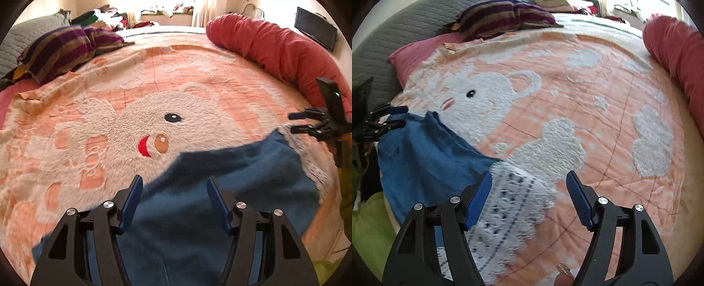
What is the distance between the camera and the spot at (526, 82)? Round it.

about 27 centimeters

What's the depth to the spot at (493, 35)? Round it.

about 54 centimeters

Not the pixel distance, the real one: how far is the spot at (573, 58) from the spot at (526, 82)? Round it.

about 16 centimeters

